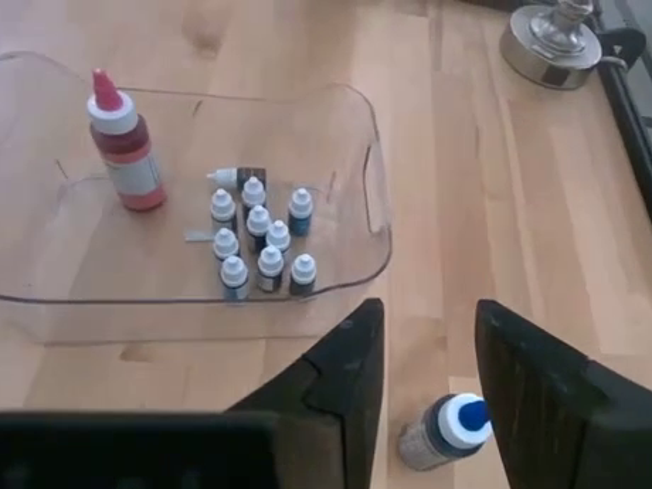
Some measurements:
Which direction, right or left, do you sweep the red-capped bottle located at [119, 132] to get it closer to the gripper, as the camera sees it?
Right
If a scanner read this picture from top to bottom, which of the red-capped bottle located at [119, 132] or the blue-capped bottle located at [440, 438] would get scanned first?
The red-capped bottle
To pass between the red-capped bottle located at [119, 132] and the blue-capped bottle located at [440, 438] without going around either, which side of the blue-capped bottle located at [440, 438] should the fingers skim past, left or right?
Left
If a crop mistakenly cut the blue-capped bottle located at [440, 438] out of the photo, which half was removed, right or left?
Right
